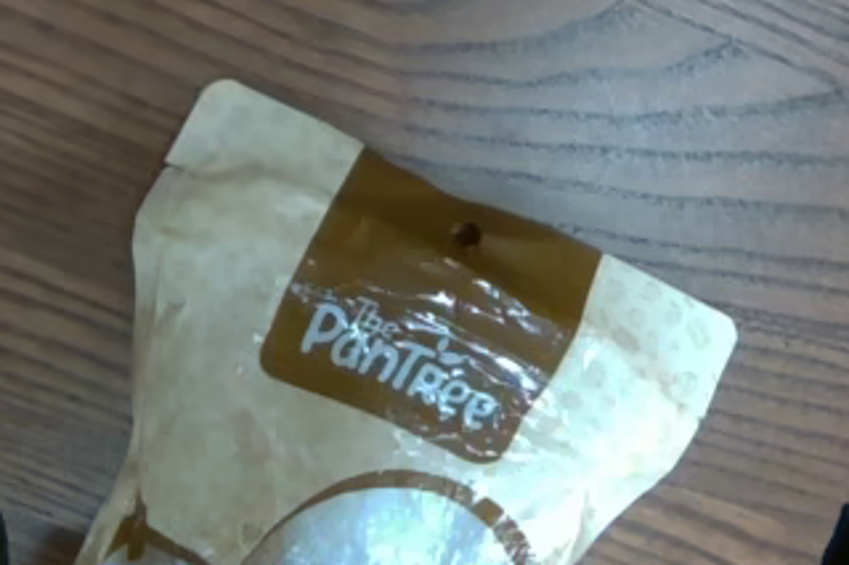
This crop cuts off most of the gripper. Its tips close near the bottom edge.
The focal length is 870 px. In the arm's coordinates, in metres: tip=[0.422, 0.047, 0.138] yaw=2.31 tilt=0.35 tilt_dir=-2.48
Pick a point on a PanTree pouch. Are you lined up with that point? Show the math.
PanTree pouch: at (423, 380)
Where the gripper would land: (390, 324)
Error right in the image ≈ 0.008 m
Error up in the image ≈ -0.014 m
Image right, in the arm's axes = (cos(yaw), sin(yaw)) = (cos(2.31), sin(2.31)) = (-0.674, 0.739)
Image up, in the arm's axes = (-sin(yaw), cos(yaw)) = (-0.739, -0.674)
Move = error right * image right + error up * image up = 0.008 * (-0.674, 0.739) + (-0.014) * (-0.739, -0.674) = (0.005, 0.015) m
Target = tip + move = (0.422, 0.047) + (0.005, 0.015) = (0.427, 0.062) m
Length of the move = sqrt(0.005^2 + 0.015^2) = 0.016 m
Lined up (within 0.02 m)? 0.016 < 0.02, so yes
